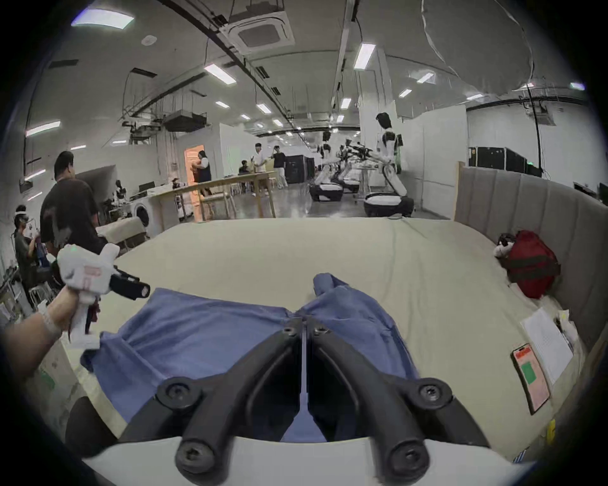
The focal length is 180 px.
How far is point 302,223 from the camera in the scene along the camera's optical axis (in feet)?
3.115

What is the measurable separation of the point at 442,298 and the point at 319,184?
3596 millimetres

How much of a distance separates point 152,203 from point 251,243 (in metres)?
2.333

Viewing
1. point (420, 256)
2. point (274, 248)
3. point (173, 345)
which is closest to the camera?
point (173, 345)

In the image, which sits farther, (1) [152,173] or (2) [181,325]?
(1) [152,173]

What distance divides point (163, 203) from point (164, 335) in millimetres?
2646

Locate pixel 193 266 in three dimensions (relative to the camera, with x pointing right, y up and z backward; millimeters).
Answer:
(-394, -85, -560)

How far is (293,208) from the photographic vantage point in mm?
3565

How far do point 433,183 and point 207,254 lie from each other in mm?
3169

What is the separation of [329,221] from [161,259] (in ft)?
2.800

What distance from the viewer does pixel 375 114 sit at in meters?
4.391

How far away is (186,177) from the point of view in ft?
20.989

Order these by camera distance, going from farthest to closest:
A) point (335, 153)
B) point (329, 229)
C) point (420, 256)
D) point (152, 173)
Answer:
1. point (152, 173)
2. point (335, 153)
3. point (329, 229)
4. point (420, 256)

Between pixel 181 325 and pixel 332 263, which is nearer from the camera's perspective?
pixel 181 325

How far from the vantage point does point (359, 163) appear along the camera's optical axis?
4.033 meters

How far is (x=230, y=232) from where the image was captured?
2.929ft

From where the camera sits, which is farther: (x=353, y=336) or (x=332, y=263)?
(x=332, y=263)

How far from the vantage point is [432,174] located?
2.309 m

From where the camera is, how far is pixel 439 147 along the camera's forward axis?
78.34 inches

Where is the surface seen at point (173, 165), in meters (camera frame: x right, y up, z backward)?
(-5.504, 3.288, -5.769)

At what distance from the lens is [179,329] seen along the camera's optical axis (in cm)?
29.0

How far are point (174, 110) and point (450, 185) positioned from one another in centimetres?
923.6

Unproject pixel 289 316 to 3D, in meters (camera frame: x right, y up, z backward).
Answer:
(-0.029, -0.147, -0.339)
